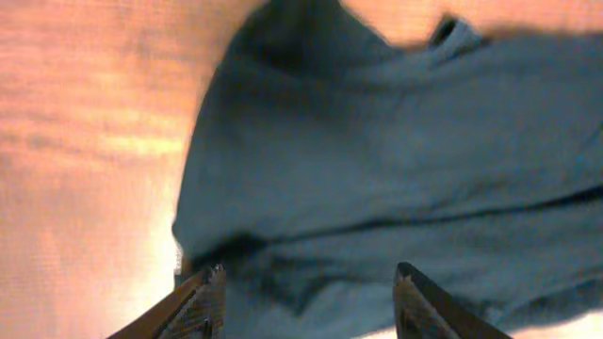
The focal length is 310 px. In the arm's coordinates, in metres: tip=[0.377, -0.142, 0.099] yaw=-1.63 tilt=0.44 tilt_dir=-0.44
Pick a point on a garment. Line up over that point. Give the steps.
Garment: pixel (383, 155)
Spot straight below the gripper: (273, 213)
Gap right in the image ≈ 0.077 m
Gap up in the image ≈ 0.039 m
Image right, in the arm's axes = (cos(yaw), sin(yaw)) = (cos(-1.63), sin(-1.63)) = (-0.059, -0.998)
Image up, in the arm's axes = (-sin(yaw), cos(yaw)) = (0.998, -0.059)
Move = gap right * image right + gap up * image up = 0.077 * (-0.059, -0.998) + 0.039 * (0.998, -0.059) = (0.034, -0.079) m
Goal = tip + move = (0.377, -0.142) + (0.034, -0.079) = (0.411, -0.221) m
Distance to move = sqrt(0.034^2 + (-0.079)^2) = 0.086 m
Lined up already (within 0.02 m)? 0.086 >= 0.02, so no
